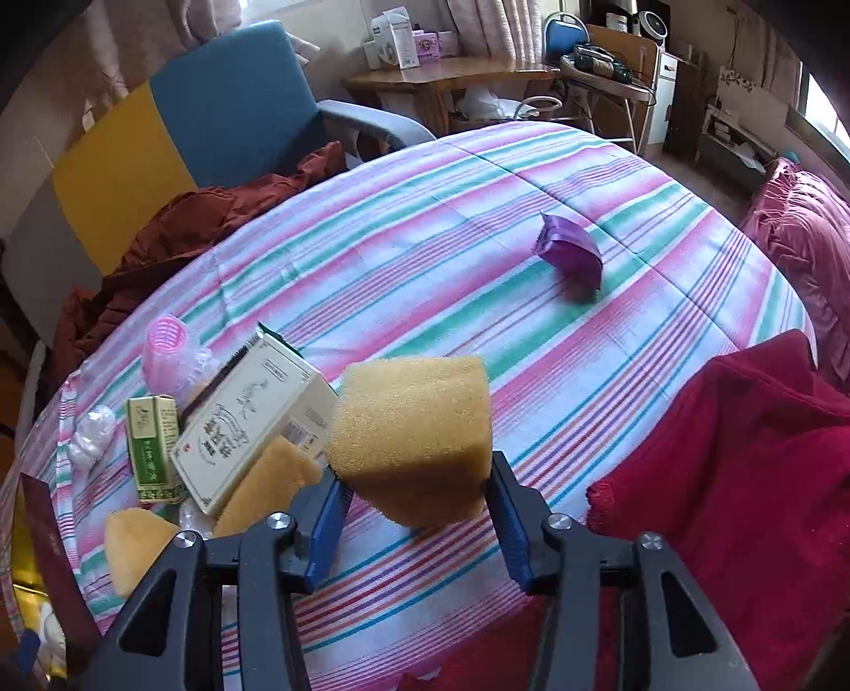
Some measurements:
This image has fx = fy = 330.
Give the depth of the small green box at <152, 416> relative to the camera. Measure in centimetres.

The camera is 15.8 centimetres from the small green box at <152, 416>.

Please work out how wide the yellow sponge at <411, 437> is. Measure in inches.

I'd put it at 2.0 inches.

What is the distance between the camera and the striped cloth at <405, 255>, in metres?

Somewhere near 0.256 metres.

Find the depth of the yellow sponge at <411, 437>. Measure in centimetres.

Estimated at 9.5 centimetres.

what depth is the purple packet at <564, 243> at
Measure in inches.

Approximately 7.8 inches.

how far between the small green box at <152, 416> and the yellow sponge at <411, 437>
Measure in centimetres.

Roughly 18.2 centimetres in a straight line.

